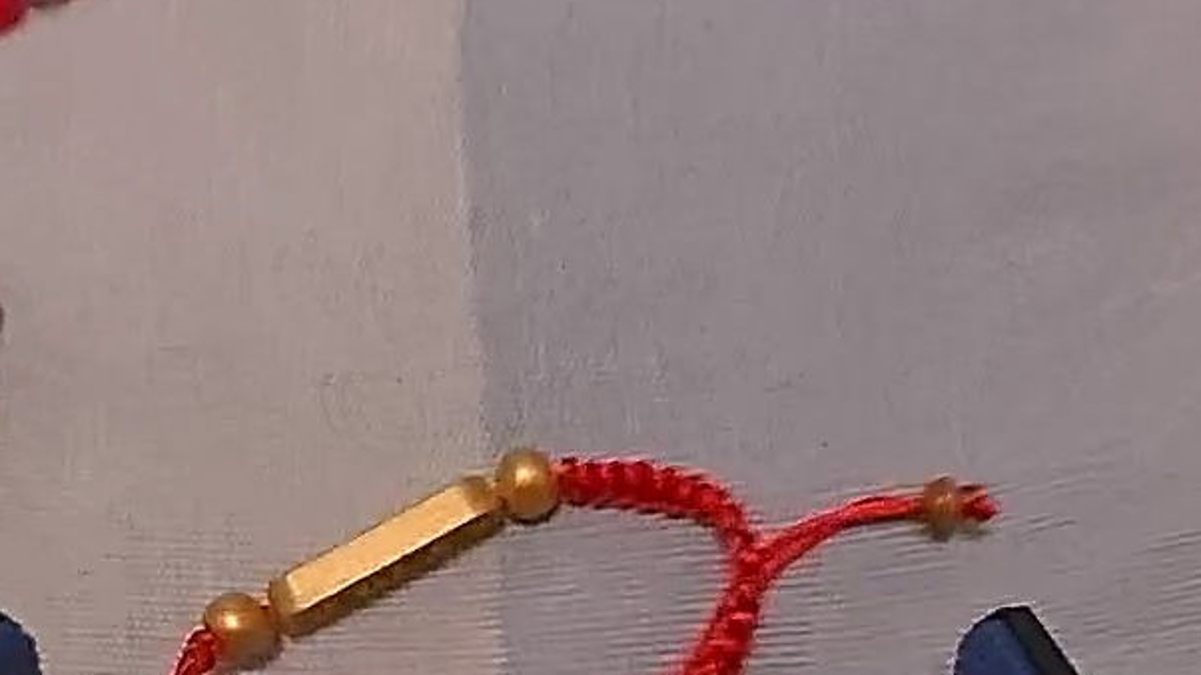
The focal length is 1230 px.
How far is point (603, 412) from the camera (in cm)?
15.2
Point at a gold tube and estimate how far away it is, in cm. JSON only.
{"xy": [459, 514], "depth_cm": 14.2}
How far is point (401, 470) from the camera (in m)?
0.150
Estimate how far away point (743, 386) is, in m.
0.152
